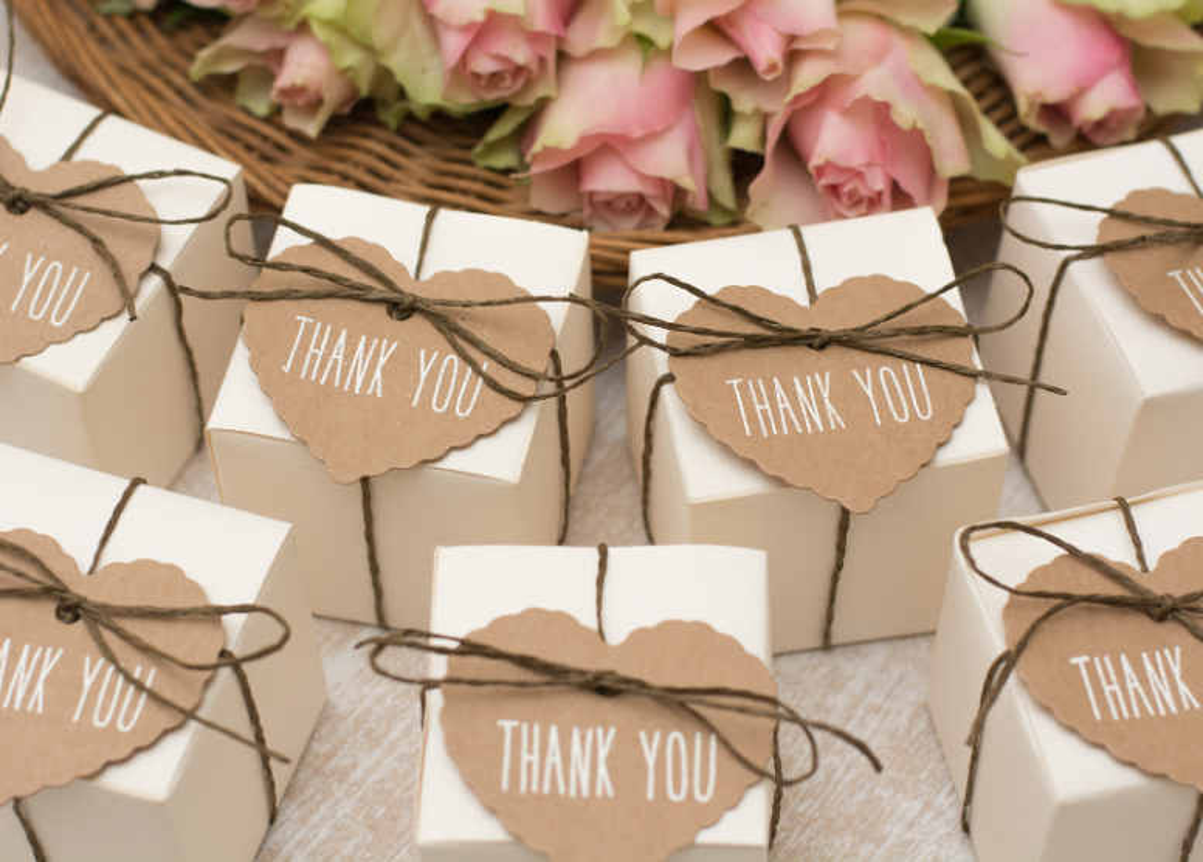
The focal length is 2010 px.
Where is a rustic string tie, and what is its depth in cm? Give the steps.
Position in the image: (625, 689)
Edge pixels: (360, 642), (881, 763)
Span in pixels = √((881 - 360)² + (763 - 642)²) = 535 px
Actual span ≈ 8.1 cm
Depth = focal length × actual span / span in pixels = 2010 × 8.1 / 535 = 30.4 cm
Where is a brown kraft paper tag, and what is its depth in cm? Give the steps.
Position in the image: (603, 740)
Edge pixels: (445, 734), (771, 746)
Span in pixels = √((771 - 445)² + (746 - 734)²) = 326 px
Actual span ≈ 4.9 cm
Depth = focal length × actual span / span in pixels = 2010 × 4.9 / 326 = 30.2 cm
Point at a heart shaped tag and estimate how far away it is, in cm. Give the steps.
Position in the image: (388, 363)
Edge pixels: (251, 357), (546, 366)
Span in pixels = √((546 - 251)² + (366 - 357)²) = 295 px
Actual span ≈ 5.0 cm
Depth = focal length × actual span / span in pixels = 2010 × 5.0 / 295 = 34.1 cm
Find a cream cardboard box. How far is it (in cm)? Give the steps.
Position in the image: (797, 513)
Edge pixels: (744, 237), (875, 637)
Span in pixels = √((875 - 744)² + (637 - 237)²) = 421 px
Actual span ≈ 7.2 cm
Depth = focal length × actual span / span in pixels = 2010 × 7.2 / 421 = 34.4 cm
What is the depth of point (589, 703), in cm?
30.7
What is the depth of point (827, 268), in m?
0.356
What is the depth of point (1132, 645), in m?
0.314
